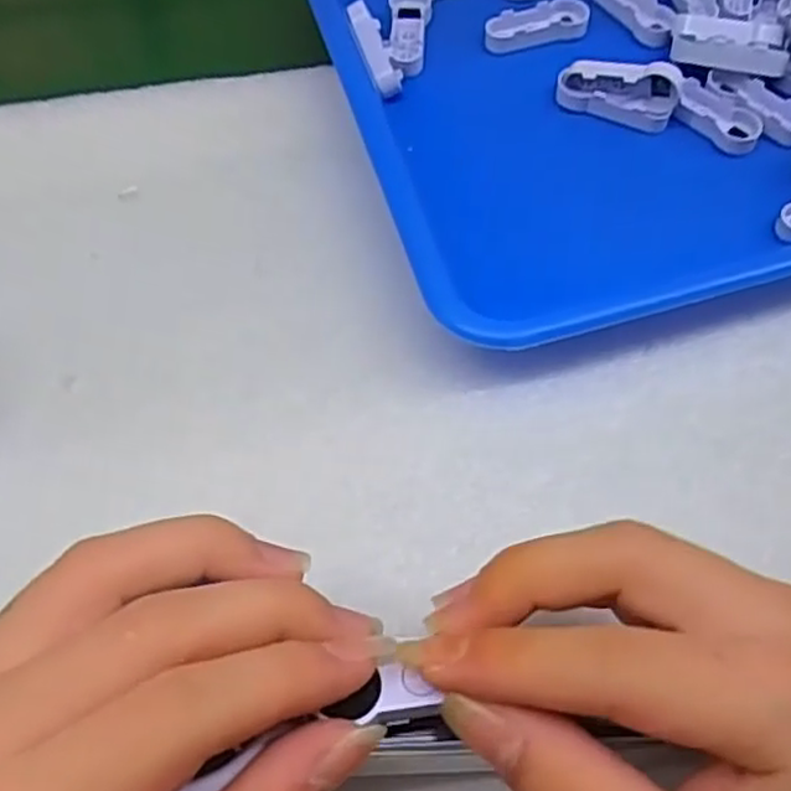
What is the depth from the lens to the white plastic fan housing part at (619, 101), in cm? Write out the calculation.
Opposite edges: (559, 75), (678, 103)
Real span across the line of sight ≈ 5.3 cm
Span in the image = √((678 - 559)² + (103 - 75)²) = 122 px
Focal length ≈ 830 px
Distance from the camera = focal length × real span / span in the image = 830 × 5.3 / 122 = 36.1 cm
